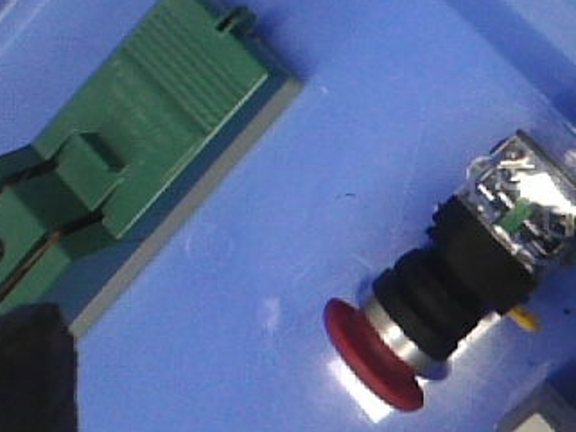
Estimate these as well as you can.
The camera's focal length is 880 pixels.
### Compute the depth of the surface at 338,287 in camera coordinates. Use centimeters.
Close to 27.2 cm.

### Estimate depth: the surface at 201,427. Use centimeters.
Somewhere near 28.9 cm.

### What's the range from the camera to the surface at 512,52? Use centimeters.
About 24.5 cm from the camera.

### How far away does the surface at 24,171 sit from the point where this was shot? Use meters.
The camera is 0.263 m from the surface at 24,171.

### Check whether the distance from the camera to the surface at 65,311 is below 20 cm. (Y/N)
N.

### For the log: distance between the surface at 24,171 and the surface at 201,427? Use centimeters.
The distance is about 9.8 cm.

